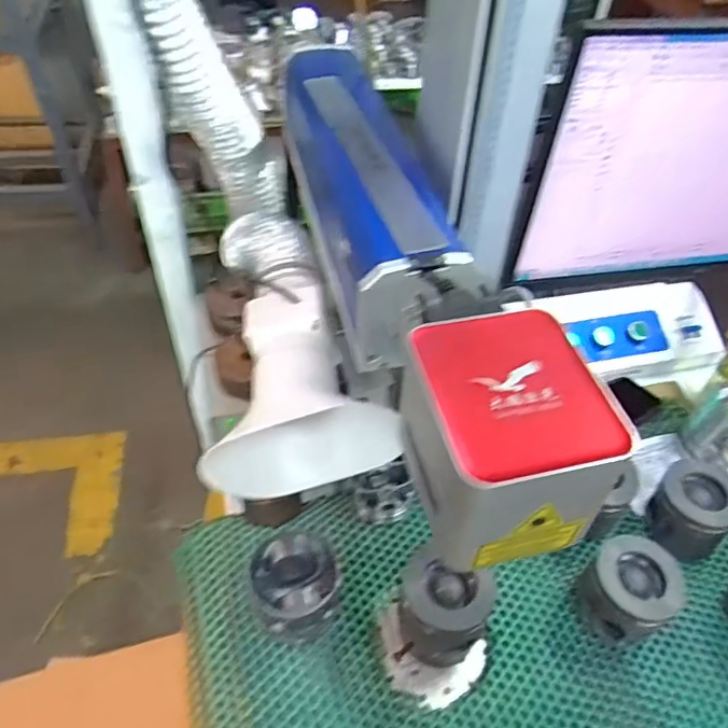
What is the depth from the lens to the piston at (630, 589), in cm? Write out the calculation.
Edge pixels: (574, 589), (686, 589)
True size across the line of sight ≈ 11.8 cm
Size in the image = 686 - 574 = 112 px
Focal length ≈ 630 px
Depth = focal length · true size / size in the image = 630 · 11.8 / 112 = 66.4 cm
